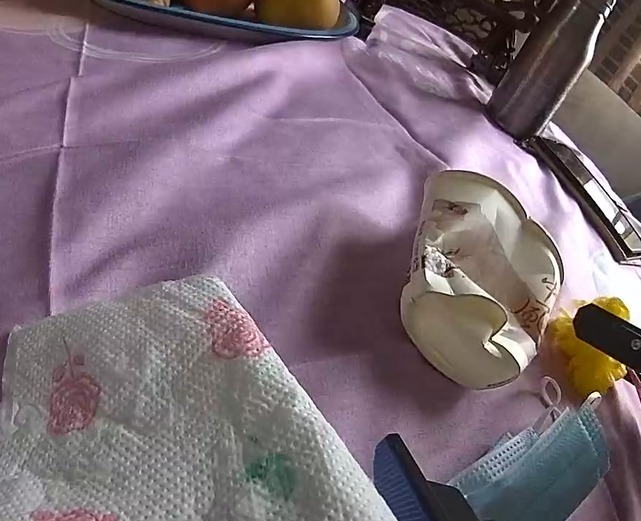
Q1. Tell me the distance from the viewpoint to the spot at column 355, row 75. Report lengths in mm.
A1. ~375 millimeters.

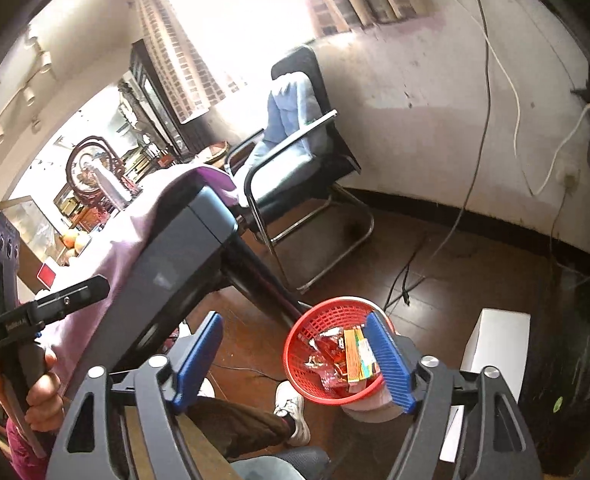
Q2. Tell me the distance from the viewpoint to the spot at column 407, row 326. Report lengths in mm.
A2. ~700 millimeters.

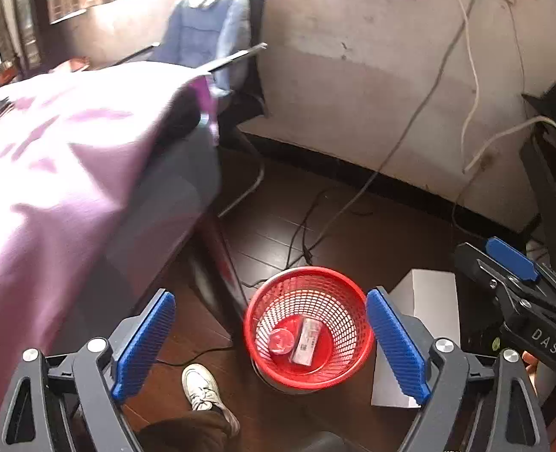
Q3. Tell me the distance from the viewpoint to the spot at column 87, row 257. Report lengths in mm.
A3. ~106 millimeters.

